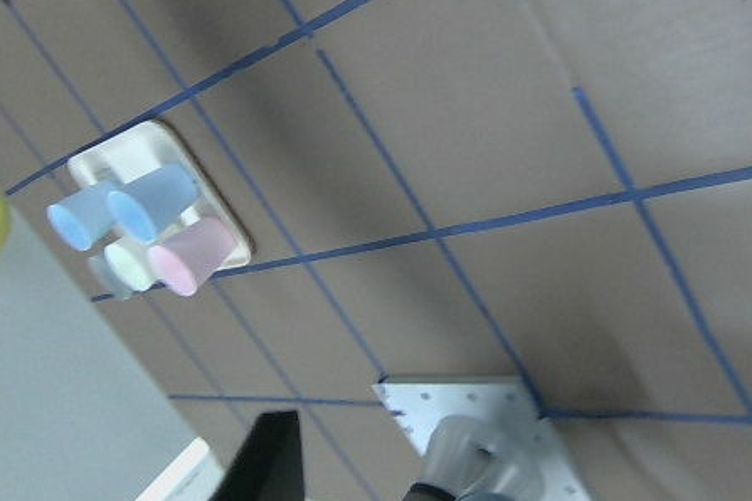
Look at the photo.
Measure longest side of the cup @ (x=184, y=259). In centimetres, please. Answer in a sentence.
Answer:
My estimate is 9.9 centimetres.
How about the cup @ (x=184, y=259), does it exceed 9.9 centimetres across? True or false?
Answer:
False.
